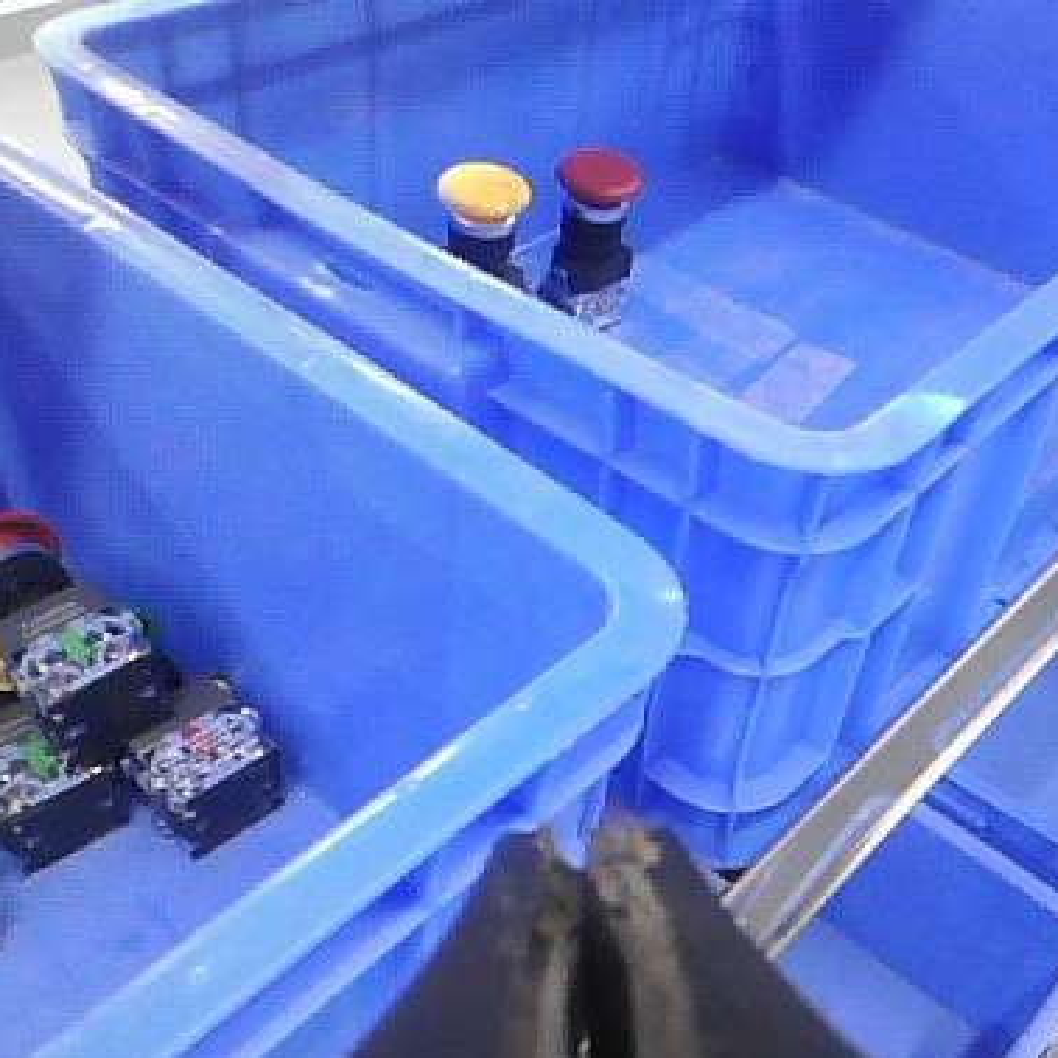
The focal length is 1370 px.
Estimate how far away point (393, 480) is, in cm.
31.8
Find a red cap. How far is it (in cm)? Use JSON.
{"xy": [605, 180], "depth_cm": 59.6}
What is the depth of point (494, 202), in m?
0.569
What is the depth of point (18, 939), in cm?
38.6
